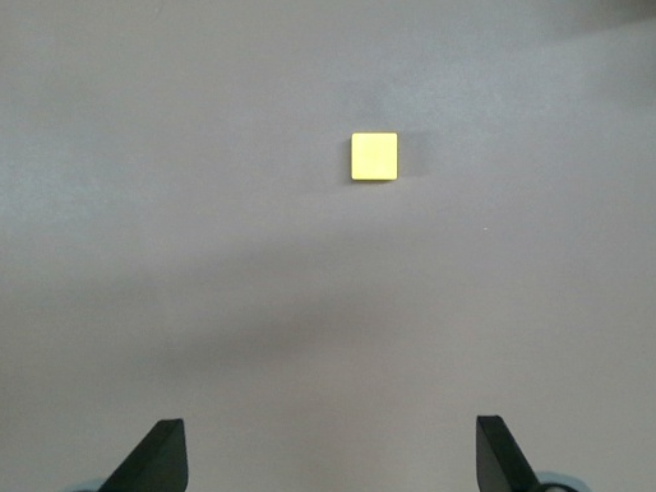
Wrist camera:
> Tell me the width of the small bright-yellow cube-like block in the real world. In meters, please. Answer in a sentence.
It measures about 0.049 m.
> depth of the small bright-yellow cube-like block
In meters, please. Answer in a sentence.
I'd estimate 0.548 m.
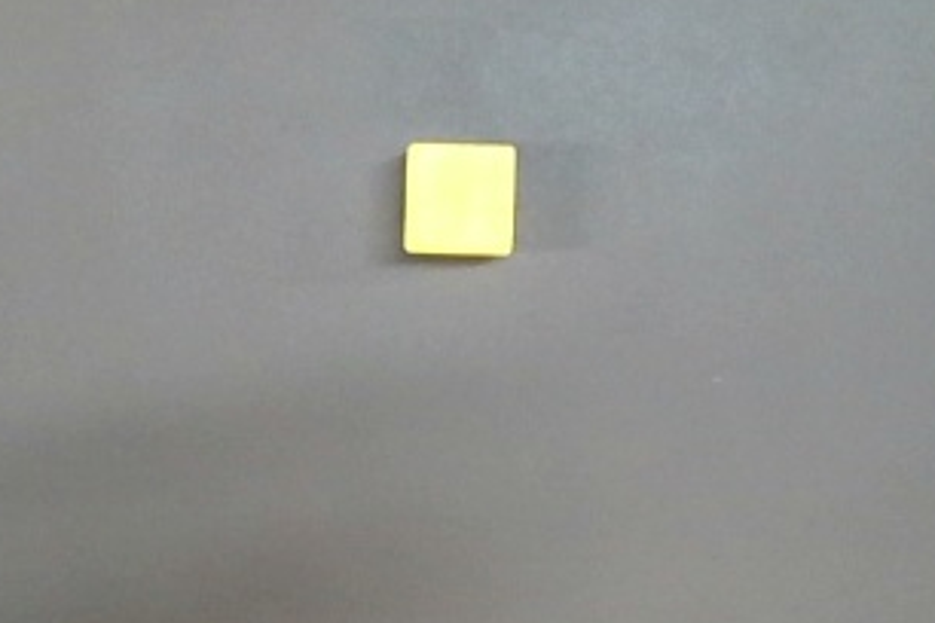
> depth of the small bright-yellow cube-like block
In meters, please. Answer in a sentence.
I'd estimate 0.546 m.
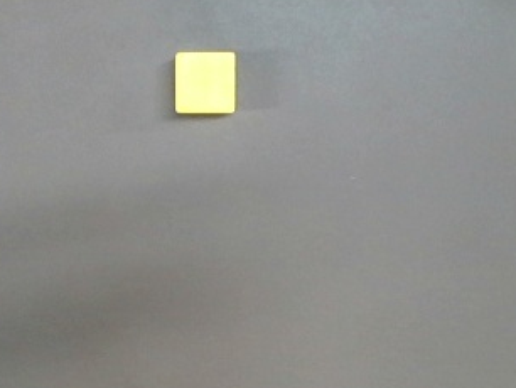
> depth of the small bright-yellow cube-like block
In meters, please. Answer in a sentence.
I'd estimate 0.545 m.
